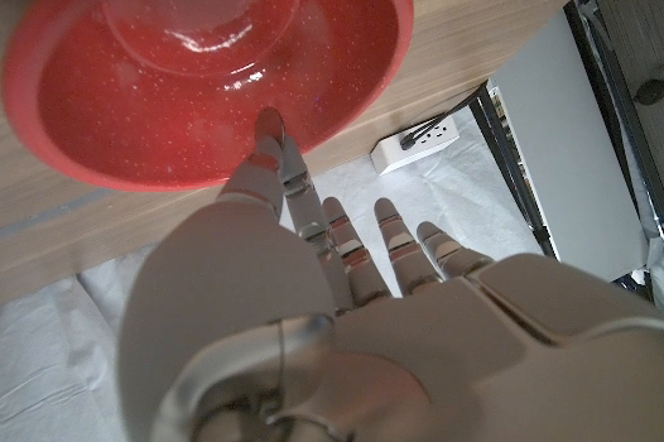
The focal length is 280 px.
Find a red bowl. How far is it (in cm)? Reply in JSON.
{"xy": [139, 126], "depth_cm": 15.7}
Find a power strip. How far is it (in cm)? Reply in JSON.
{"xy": [391, 157], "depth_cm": 50.1}
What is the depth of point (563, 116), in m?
1.544
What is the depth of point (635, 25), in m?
1.320
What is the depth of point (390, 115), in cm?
40.0
